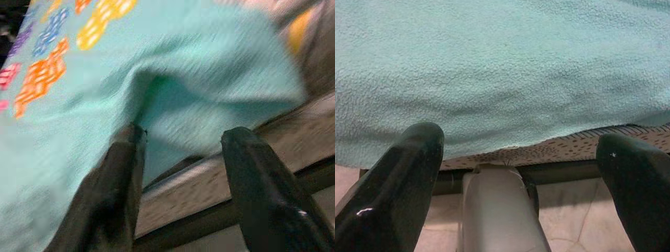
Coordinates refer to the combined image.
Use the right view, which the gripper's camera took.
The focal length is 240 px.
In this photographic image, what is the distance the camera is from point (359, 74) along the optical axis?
15.4 cm

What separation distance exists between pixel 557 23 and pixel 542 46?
0.086 feet

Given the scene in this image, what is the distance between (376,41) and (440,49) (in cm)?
4.3

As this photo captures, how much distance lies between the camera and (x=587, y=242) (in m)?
0.562

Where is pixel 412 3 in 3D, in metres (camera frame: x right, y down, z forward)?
(-0.067, -0.091, 0.180)

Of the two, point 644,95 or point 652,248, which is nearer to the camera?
point 652,248

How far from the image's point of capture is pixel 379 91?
15.4cm

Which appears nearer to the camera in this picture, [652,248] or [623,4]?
[652,248]

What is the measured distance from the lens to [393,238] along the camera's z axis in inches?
2.49

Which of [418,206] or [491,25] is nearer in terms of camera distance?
[418,206]

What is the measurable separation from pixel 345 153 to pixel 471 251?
123 millimetres

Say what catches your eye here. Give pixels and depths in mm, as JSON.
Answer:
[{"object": "teal cloth", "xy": [504, 57], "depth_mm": 172}]

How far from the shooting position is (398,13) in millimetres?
175

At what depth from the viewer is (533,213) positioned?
0.686ft

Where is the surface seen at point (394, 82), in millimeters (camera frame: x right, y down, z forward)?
(-69, -28, 156)

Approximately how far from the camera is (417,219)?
75 millimetres

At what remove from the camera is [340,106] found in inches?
6.10

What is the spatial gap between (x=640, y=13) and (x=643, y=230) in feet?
0.620
